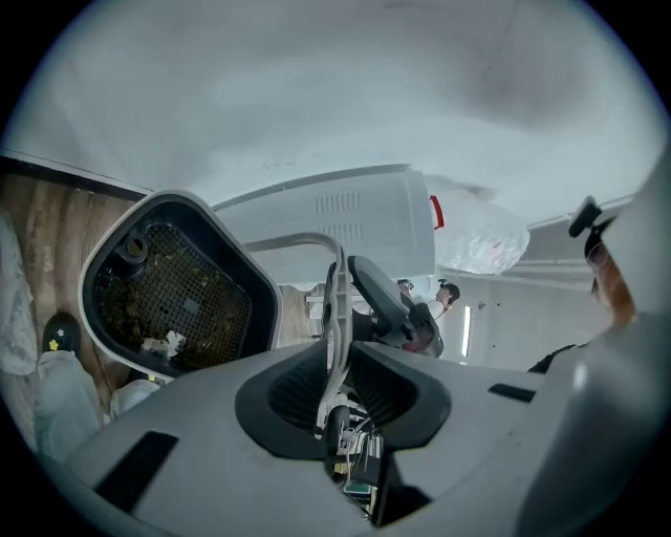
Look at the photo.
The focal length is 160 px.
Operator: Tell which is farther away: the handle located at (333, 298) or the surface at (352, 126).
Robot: surface at (352, 126)
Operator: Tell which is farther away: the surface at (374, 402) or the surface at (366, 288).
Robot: surface at (366, 288)
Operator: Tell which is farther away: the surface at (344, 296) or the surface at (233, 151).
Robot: surface at (233, 151)
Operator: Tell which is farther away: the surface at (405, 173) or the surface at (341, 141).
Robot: surface at (405, 173)
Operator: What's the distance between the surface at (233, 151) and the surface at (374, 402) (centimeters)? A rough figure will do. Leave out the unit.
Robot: 43
